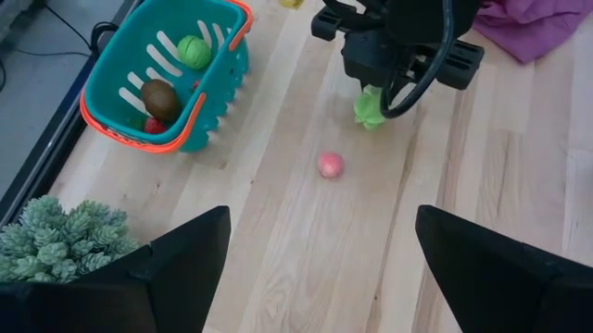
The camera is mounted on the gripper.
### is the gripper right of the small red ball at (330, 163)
no

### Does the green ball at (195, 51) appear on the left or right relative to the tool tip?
Left, that's it.

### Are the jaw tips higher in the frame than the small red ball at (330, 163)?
No.

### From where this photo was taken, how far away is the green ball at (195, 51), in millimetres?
Close to 451 millimeters.

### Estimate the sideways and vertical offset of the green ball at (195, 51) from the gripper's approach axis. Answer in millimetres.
Go 168 millimeters left and 69 millimeters up.

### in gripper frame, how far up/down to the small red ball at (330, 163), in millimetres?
It's 67 millimeters down in the gripper's frame.

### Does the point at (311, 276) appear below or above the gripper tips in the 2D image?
In the 2D image, the point at (311, 276) is below the gripper tips.

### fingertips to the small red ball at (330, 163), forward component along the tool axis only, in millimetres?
About 264 millimeters, forward only.

